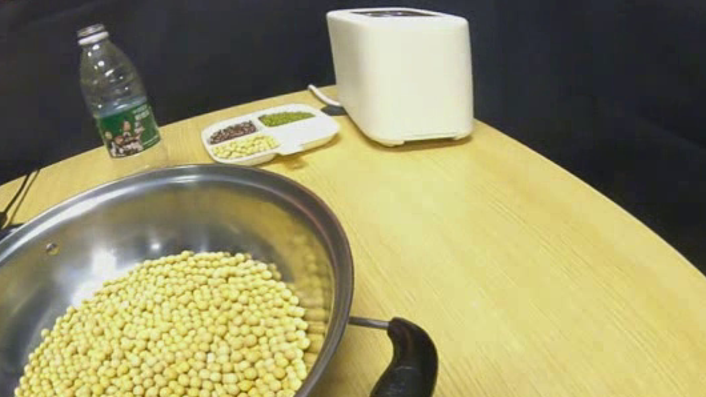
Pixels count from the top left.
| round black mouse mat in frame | no |
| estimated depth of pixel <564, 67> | 68.9 cm |
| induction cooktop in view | no |
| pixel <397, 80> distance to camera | 39.5 cm |
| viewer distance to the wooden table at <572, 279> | 25.3 cm |
